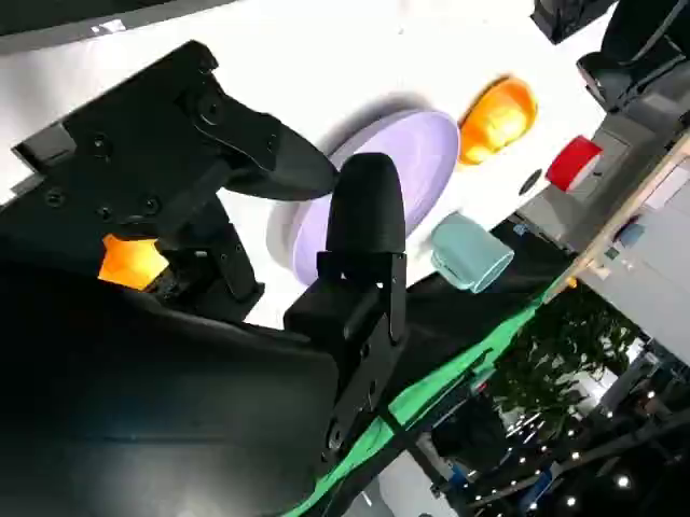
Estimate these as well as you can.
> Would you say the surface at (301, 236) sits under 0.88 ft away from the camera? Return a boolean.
false
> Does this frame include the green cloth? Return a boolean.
true
